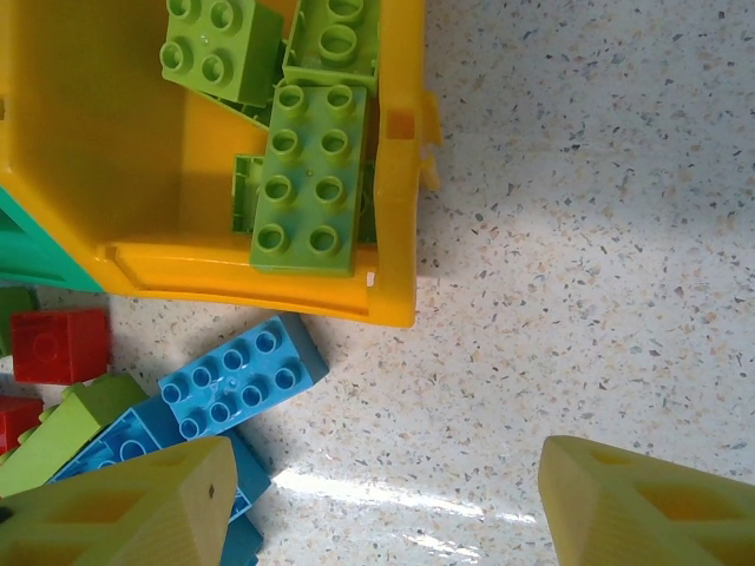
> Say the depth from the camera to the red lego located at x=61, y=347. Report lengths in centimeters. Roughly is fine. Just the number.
20
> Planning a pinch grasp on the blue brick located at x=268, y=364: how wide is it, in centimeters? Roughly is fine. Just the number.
3
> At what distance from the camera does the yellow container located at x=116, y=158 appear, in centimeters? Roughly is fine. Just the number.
17
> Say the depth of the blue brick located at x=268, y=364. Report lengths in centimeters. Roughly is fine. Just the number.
18
